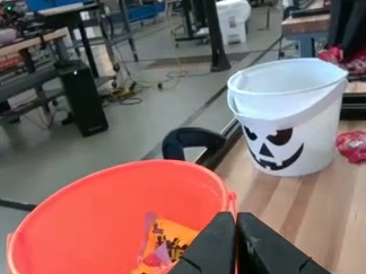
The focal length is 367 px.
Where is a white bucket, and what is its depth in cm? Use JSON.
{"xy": [287, 120], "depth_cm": 41.1}
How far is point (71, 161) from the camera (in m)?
2.797
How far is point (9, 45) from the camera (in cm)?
321.6
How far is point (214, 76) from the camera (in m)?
4.140
